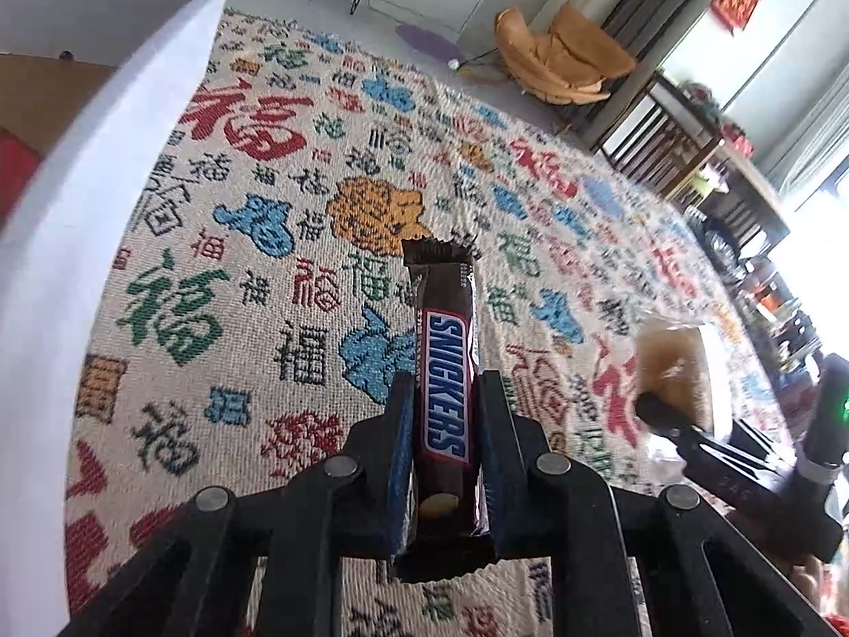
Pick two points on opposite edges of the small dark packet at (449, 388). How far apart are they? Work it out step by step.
True size ≈ 1.6 cm
Edge pixels: (415, 390), (476, 387)
Apparent size = √((476 − 415)² + (390 − 387)²) = 61 px
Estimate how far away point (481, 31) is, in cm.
258.7
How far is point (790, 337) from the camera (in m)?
0.857
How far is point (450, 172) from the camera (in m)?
0.436
